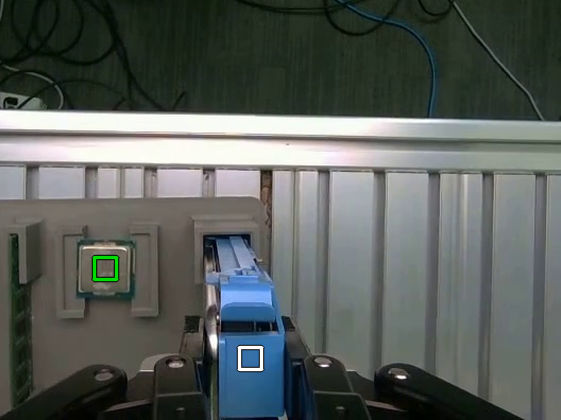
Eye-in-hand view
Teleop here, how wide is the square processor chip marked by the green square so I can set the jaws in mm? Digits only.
36

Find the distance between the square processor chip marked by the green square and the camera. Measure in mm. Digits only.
266

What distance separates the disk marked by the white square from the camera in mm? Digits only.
127

